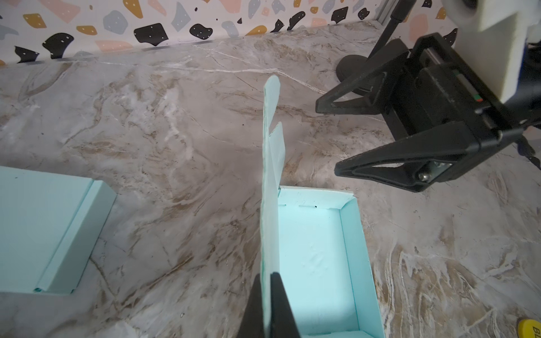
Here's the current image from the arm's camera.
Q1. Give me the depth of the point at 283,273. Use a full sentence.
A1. In this image, the depth of the point at 283,273 is roughly 9.1 inches.

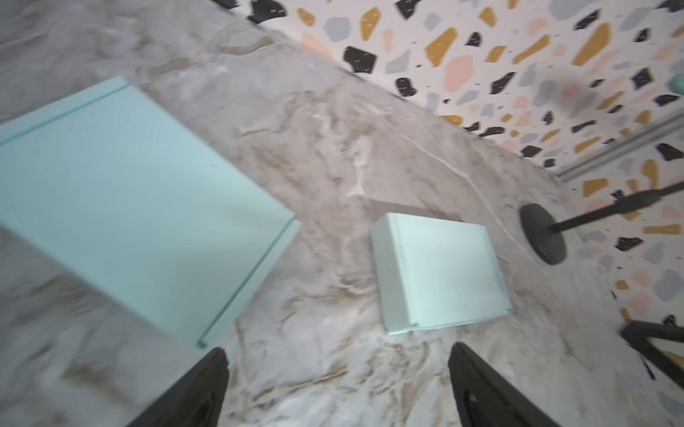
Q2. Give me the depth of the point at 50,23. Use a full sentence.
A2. In this image, the depth of the point at 50,23 is roughly 7.9 inches.

